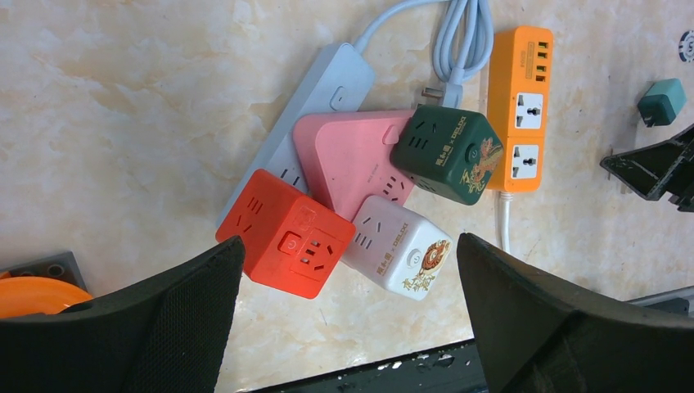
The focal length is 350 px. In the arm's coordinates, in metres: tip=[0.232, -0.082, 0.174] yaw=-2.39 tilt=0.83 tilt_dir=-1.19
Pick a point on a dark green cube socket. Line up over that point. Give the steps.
Dark green cube socket: at (447, 153)
Where the gripper would land: (309, 216)
Error right in the picture ≈ 0.098 m
Error up in the picture ≈ 0.037 m
Picture right, in the arm's axes = (cos(yaw), sin(yaw)) = (cos(-2.39), sin(-2.39)) = (-0.731, -0.683)
Picture up, in the arm's axes = (-sin(yaw), cos(yaw)) = (0.683, -0.731)
Move = error right * picture right + error up * picture up = 0.098 * (-0.731, -0.683) + 0.037 * (0.683, -0.731) = (-0.046, -0.094) m
Goal = tip + move = (0.232, -0.082) + (-0.046, -0.094) = (0.186, -0.176) m
Distance to move = sqrt((-0.046)^2 + (-0.094)^2) = 0.105 m
Lined up to begin with (within 0.02 m)? 0.105 >= 0.02, so no
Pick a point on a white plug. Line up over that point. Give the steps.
White plug: at (398, 249)
Where the gripper would land: (309, 216)
Error right in the picture ≈ 0.061 m
Error up in the picture ≈ -0.027 m
Picture right, in the arm's axes = (cos(yaw), sin(yaw)) = (cos(-2.39), sin(-2.39)) = (-0.731, -0.683)
Picture up, in the arm's axes = (-sin(yaw), cos(yaw)) = (0.683, -0.731)
Move = error right * picture right + error up * picture up = 0.061 * (-0.731, -0.683) + (-0.027) * (0.683, -0.731) = (-0.063, -0.022) m
Goal = tip + move = (0.232, -0.082) + (-0.063, -0.022) = (0.169, -0.104) m
Distance to move = sqrt((-0.063)^2 + (-0.022)^2) = 0.067 m
Lined up to begin with (within 0.02 m)? 0.067 >= 0.02, so no
